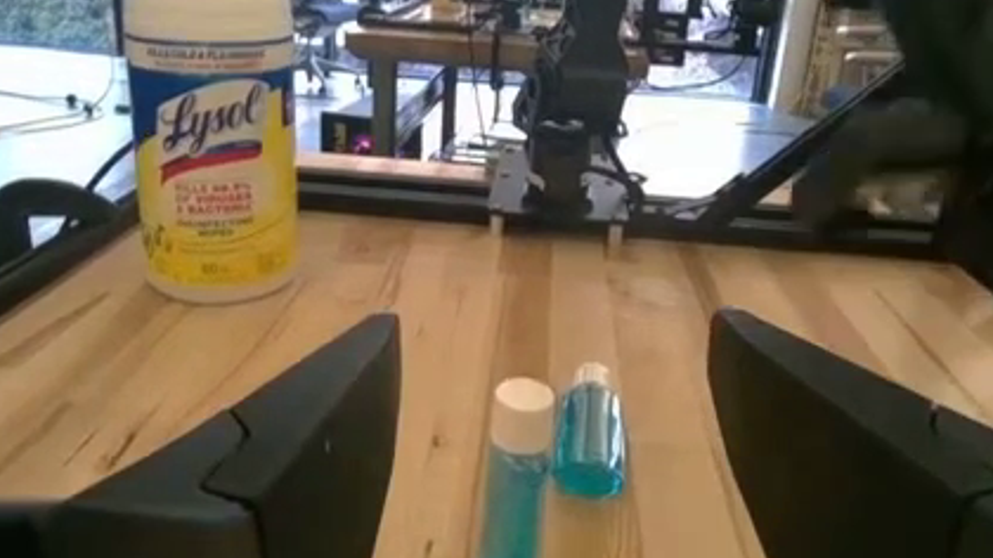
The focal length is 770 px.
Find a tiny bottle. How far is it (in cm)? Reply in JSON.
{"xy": [523, 398], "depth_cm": 28.5}
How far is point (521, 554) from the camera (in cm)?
30.0
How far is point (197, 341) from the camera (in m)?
0.48
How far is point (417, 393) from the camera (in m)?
0.44
